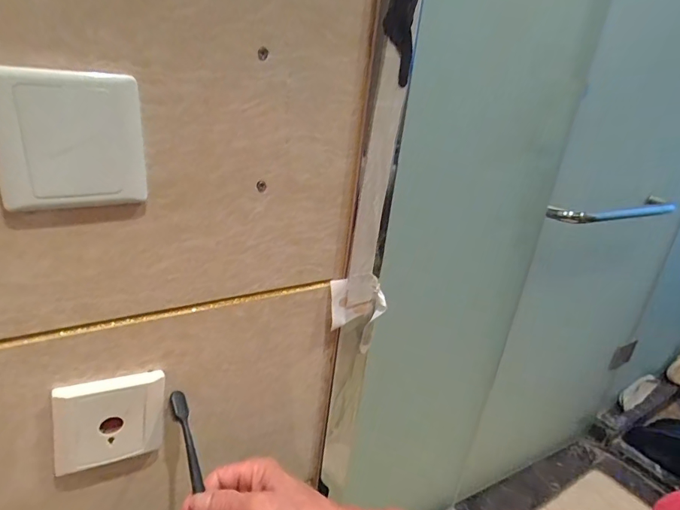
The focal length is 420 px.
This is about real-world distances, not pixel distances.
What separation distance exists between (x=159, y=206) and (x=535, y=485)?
1.231 metres

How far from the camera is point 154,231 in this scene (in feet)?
1.013

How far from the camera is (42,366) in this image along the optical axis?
298 mm

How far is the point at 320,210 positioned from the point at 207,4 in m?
0.184

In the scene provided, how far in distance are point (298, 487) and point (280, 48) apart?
33.4 cm

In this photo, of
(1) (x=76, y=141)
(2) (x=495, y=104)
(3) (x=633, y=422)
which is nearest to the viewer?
(1) (x=76, y=141)

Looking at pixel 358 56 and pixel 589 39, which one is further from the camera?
pixel 589 39

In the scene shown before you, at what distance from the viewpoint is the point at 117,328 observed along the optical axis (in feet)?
1.046

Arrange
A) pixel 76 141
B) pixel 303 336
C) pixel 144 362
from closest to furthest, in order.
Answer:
pixel 76 141 < pixel 144 362 < pixel 303 336

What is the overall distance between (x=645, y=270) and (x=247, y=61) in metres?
1.202

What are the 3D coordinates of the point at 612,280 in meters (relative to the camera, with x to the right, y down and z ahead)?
(0.692, 0.064, 1.105)

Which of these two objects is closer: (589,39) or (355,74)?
(355,74)

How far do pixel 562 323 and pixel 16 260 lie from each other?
48.23 inches

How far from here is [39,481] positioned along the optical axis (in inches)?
13.12

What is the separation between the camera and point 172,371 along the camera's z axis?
0.362 meters

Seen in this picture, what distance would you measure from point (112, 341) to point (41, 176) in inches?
5.40

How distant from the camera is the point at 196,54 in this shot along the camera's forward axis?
0.281m

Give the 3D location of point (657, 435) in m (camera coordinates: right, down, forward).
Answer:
(0.884, 0.503, 1.217)

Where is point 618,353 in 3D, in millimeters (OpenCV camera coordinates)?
(765, 271, 1197)

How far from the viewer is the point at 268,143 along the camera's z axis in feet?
1.103

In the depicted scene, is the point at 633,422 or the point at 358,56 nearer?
the point at 358,56

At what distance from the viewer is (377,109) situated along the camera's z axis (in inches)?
14.64

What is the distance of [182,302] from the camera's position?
1.127 feet
